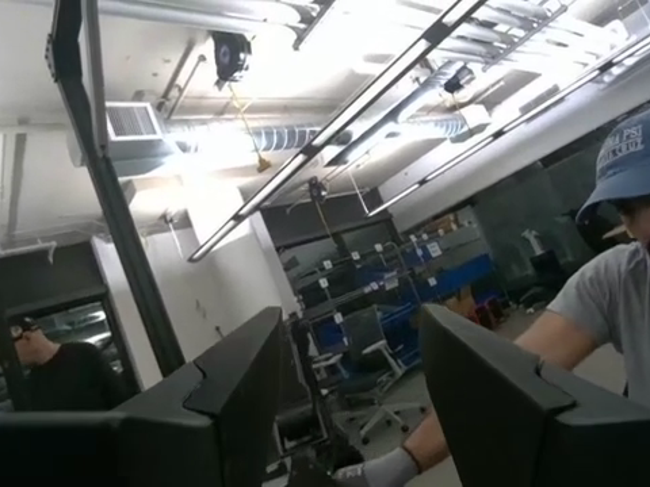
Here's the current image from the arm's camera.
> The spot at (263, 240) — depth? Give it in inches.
I'd estimate 198.7 in.
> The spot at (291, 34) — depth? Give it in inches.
I'd estimate 97.4 in.
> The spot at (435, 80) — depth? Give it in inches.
I'd estimate 141.9 in.
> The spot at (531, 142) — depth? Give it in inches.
I'd estimate 190.3 in.
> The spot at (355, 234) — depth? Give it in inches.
I'd estimate 212.4 in.
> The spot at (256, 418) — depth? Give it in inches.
I'd estimate 3.0 in.
